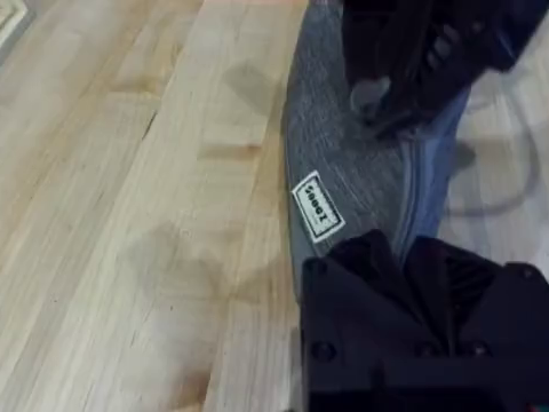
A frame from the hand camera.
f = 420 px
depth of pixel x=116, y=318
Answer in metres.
about 0.244 m
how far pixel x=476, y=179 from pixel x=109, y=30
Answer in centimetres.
about 35.2 cm
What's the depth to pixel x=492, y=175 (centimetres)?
about 29.6 cm
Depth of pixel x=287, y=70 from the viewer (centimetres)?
about 36.4 cm
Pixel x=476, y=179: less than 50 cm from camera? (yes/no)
yes
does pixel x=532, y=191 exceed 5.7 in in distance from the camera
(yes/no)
yes
